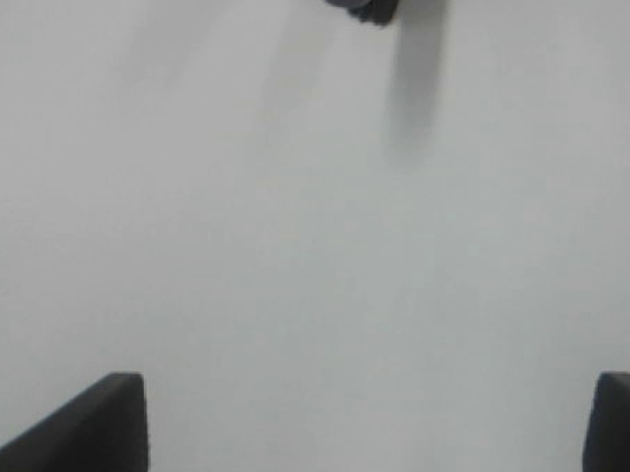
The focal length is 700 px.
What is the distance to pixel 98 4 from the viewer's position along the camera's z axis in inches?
19.28

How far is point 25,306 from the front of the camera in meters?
0.379

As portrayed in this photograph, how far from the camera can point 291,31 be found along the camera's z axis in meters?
0.477

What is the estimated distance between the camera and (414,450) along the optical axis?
33.6cm

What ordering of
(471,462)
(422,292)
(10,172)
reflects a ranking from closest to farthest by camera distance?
1. (471,462)
2. (422,292)
3. (10,172)

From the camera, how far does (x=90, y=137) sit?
433 millimetres

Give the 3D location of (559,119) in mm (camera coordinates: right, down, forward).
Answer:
(155, -74, 436)

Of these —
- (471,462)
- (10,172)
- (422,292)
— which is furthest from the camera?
(10,172)

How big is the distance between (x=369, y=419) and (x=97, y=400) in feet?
0.835

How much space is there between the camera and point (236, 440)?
0.342 meters

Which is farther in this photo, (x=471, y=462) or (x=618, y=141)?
(x=618, y=141)

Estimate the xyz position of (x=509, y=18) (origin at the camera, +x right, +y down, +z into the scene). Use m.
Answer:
(0.135, -0.152, 0.482)

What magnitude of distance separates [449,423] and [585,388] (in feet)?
0.241

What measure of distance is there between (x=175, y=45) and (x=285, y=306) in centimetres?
20.3

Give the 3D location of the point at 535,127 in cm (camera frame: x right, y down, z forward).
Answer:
(13.9, -6.8, 43.3)

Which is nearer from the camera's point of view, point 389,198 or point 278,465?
point 278,465

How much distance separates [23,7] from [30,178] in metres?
0.141

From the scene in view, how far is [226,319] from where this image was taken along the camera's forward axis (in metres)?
0.373

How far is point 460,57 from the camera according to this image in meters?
0.463

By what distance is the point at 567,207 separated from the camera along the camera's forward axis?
0.403m

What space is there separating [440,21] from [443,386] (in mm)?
261

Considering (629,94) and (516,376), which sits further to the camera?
(629,94)

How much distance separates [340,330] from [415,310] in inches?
1.65
